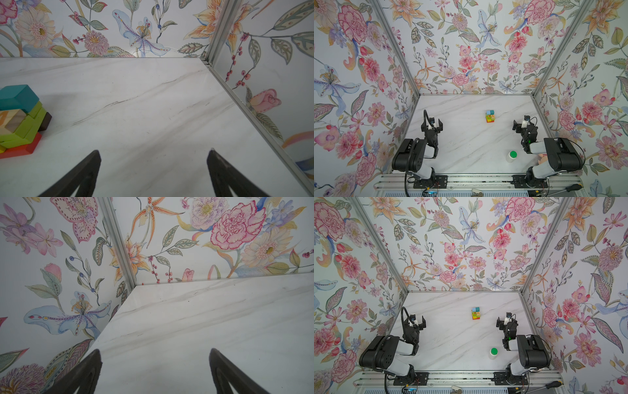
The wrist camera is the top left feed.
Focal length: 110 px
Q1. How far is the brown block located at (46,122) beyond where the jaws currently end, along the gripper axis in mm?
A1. Approx. 100 mm.

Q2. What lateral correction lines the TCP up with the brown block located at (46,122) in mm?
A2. It's 197 mm left.

